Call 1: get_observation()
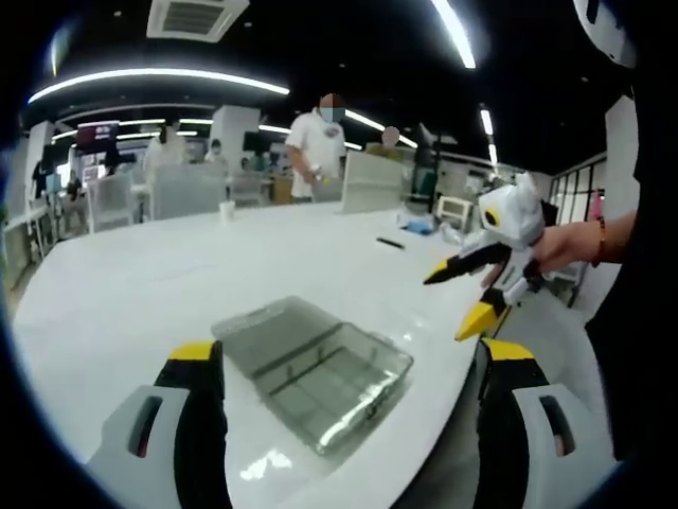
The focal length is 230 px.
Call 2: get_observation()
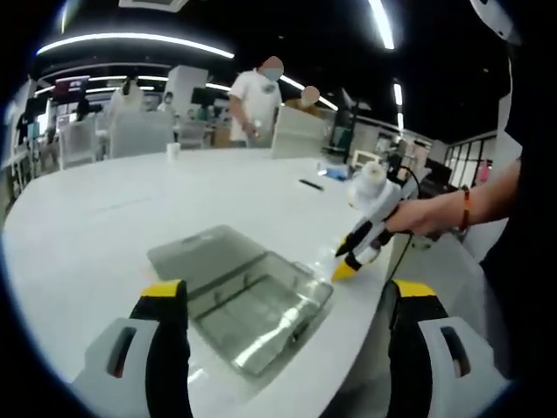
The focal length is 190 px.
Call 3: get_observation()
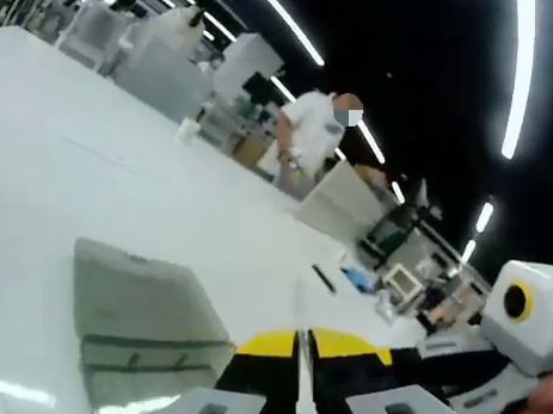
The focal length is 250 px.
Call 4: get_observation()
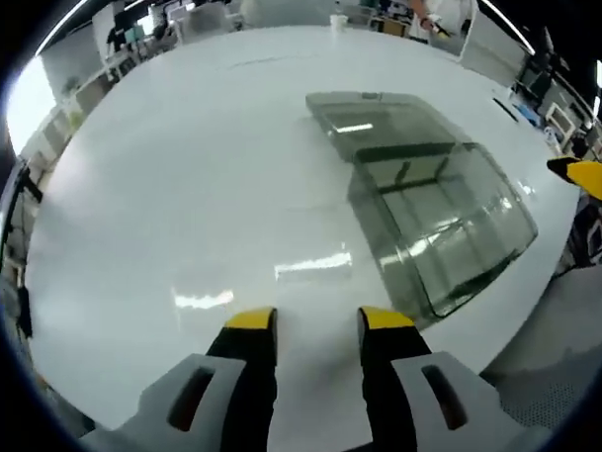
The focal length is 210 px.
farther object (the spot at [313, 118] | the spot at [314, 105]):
The spot at [313, 118].
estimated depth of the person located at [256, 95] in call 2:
1.408 m.
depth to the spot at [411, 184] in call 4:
0.178 m.
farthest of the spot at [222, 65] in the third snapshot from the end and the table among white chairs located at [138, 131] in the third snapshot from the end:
The spot at [222, 65] in the third snapshot from the end.
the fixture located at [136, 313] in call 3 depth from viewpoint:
0.211 m.
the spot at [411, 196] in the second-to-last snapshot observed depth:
1.959 m.
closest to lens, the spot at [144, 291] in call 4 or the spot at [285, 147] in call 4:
The spot at [144, 291] in call 4.
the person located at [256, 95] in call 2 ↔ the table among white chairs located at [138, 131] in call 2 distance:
1.015 m.
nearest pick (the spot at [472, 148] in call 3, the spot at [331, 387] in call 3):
The spot at [331, 387] in call 3.
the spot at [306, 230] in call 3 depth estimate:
1.173 m.
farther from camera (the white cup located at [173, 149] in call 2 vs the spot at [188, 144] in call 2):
The spot at [188, 144] in call 2.
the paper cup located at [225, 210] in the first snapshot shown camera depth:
0.846 m.
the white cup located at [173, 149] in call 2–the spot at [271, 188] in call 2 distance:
0.543 m.
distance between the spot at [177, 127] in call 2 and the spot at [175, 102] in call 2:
2.479 m.
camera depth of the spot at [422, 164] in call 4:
0.162 m.
